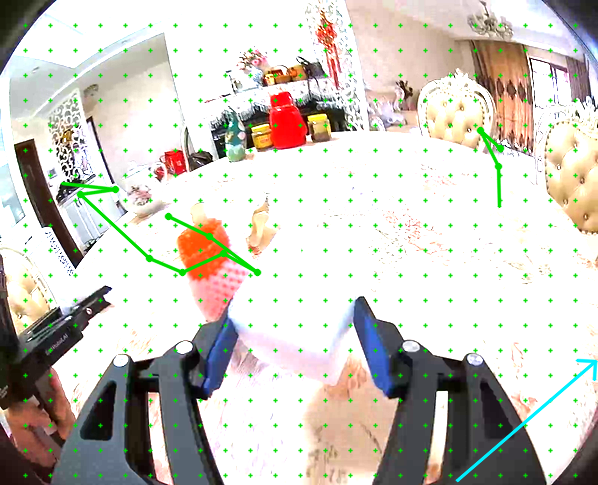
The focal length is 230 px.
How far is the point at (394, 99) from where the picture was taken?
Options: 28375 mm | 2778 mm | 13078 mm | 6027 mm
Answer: 2778 mm
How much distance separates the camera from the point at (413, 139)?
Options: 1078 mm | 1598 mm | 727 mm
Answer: 727 mm
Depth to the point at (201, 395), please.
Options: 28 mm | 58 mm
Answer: 58 mm
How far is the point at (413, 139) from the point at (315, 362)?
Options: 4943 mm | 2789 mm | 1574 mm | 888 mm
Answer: 888 mm
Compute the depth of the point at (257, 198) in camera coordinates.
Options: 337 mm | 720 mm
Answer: 337 mm
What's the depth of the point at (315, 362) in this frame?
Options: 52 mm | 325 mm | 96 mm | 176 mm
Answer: 96 mm
